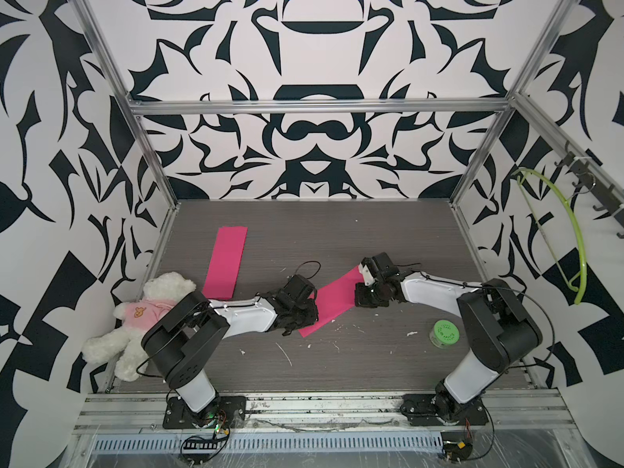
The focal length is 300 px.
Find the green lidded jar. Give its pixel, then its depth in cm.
(441, 335), 83.6 cm
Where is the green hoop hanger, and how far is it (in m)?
(518, 173), 0.909 m
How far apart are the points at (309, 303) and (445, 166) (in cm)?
76.5
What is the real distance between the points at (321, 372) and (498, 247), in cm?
72.5
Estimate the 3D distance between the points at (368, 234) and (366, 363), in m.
0.462
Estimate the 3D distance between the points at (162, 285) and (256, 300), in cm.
39.8
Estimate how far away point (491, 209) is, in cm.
105.3
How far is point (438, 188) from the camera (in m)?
1.227
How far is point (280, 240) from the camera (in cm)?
109.6
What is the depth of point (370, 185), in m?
1.223
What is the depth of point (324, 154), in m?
1.106
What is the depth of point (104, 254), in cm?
86.5
